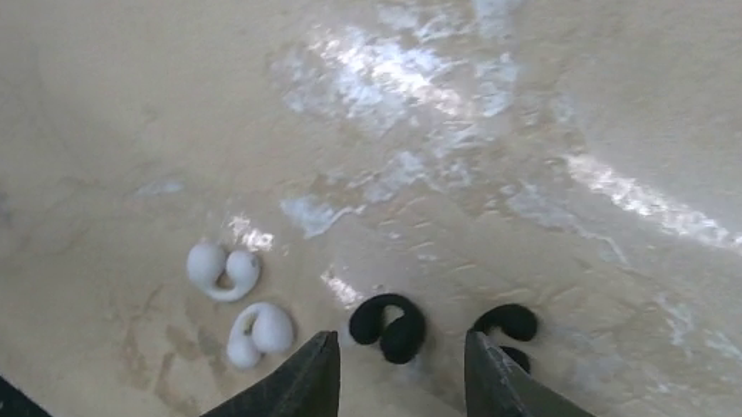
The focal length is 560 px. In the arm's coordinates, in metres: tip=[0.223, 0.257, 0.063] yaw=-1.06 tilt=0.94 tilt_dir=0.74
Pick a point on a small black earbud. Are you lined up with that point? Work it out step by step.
Small black earbud: pixel (399, 339)
Spot straight below the gripper: (445, 330)
Offset right in the image ≈ -0.014 m
Offset up in the image ≈ -0.002 m
Image right, in the arm's axes = (cos(yaw), sin(yaw)) = (cos(-1.06), sin(-1.06)) = (0.489, -0.872)
Image up, in the arm's axes = (-sin(yaw), cos(yaw)) = (0.872, 0.489)
Move = offset right · image right + offset up · image up = -0.014 · (0.489, -0.872) + (-0.002) · (0.872, 0.489) = (-0.009, 0.011) m
Goal = tip + move = (0.223, 0.257) + (-0.009, 0.011) = (0.214, 0.268) m
Distance to move = √((-0.009)² + 0.011²) = 0.014 m
Lined up (within 0.02 m)? 0.014 < 0.02, so yes
